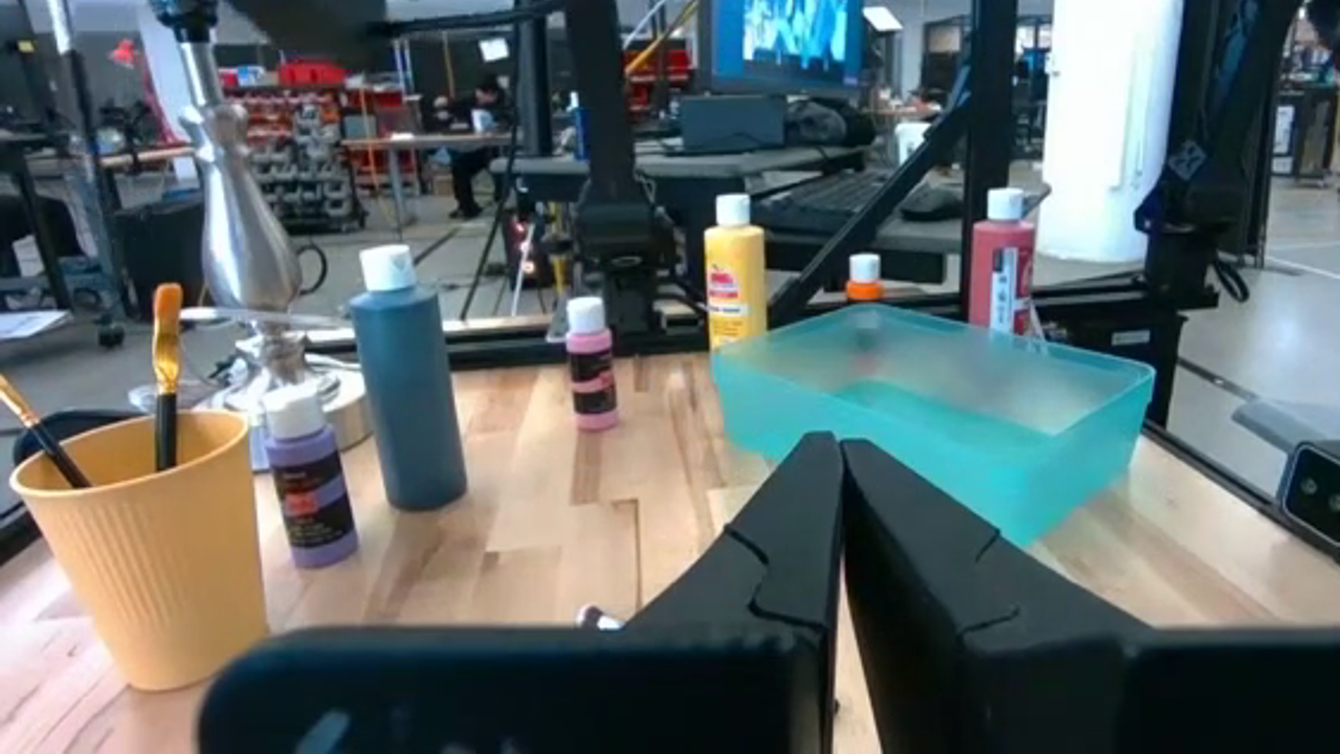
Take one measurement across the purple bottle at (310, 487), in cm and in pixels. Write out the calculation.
Physical size: about 10.4 cm
Edge pixels: (286, 389), (330, 564)
Size in pixels = sqrt((330 - 286)^2 + (564 - 389)^2) = 180 px
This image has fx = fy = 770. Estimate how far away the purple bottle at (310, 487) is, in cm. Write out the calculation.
Distance from the camera = focal length * physical size / size in pixels = 770 * 10.4 / 180 = 44.5 cm
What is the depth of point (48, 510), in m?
0.307
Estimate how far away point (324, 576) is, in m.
0.437
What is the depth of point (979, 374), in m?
0.584
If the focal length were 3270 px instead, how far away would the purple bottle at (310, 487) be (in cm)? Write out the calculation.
Distance from the camera = focal length * physical size / size in pixels = 3270 * 10.4 / 180 = 188.9 cm
